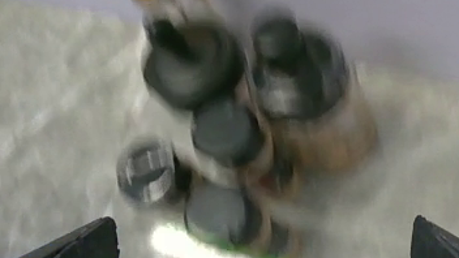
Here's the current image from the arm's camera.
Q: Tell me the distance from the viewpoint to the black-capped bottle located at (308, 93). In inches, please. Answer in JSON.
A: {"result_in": 11}
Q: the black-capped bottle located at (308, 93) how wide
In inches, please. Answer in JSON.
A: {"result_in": 2}
